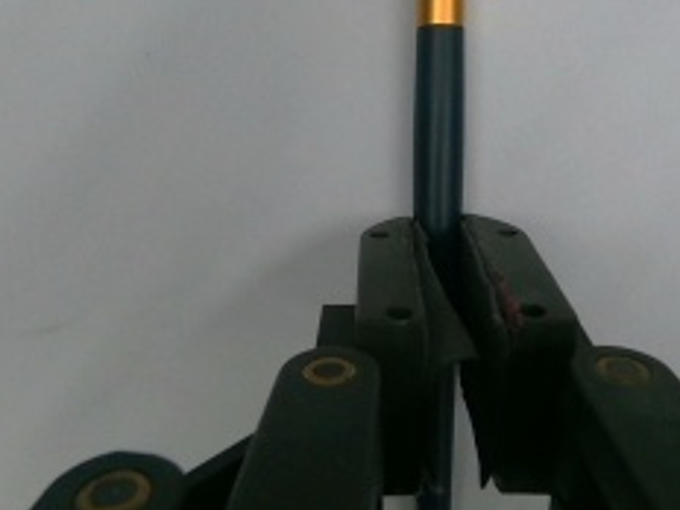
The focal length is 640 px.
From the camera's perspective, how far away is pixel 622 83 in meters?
0.102

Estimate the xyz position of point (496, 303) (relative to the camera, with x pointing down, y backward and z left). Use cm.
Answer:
(0.6, -7.6, -1.9)

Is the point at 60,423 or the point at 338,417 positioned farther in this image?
the point at 60,423

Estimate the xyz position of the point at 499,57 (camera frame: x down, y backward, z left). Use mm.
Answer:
(-33, -103, -26)

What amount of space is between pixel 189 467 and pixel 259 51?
0.240ft

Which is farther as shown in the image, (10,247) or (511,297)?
(10,247)

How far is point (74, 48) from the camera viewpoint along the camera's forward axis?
0.354ft

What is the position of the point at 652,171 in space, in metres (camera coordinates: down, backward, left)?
(-0.014, -0.103, -0.052)

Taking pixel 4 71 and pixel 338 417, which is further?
pixel 4 71

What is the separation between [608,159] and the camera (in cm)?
10.3

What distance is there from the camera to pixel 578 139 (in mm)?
103

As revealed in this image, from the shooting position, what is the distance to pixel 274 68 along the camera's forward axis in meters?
0.106

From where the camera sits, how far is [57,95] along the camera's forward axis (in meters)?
0.109

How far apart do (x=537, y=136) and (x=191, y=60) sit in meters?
0.059

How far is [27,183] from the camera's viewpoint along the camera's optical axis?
0.111 meters

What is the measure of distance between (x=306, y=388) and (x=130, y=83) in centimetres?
6.7

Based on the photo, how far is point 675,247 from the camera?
10.4cm

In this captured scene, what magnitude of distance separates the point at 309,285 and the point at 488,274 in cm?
3.8

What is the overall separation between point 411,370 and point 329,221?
0.042 m

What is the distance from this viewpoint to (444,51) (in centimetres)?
9.8

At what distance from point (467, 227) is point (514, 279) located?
1.7cm
